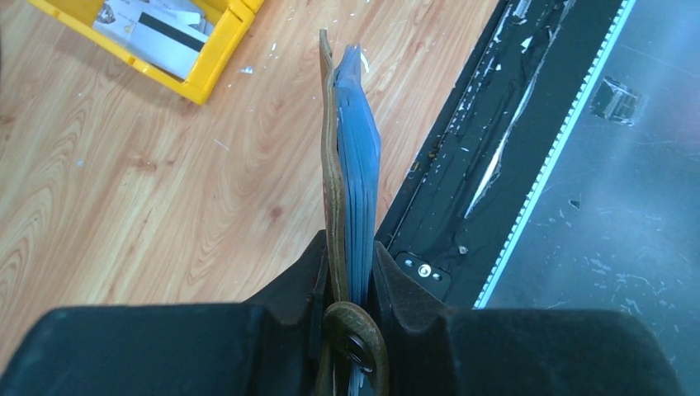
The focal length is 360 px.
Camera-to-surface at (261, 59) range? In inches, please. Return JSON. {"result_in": 16.6}
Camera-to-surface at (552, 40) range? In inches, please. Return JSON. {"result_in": 16.2}
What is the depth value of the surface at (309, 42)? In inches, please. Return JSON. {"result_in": 16.5}
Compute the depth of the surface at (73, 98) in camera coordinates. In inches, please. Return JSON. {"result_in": 16.7}
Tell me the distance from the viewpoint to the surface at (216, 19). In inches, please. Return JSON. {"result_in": 16.3}
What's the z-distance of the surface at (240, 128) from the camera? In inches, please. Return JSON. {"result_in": 16.5}
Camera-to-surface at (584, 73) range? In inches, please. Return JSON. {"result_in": 16.1}
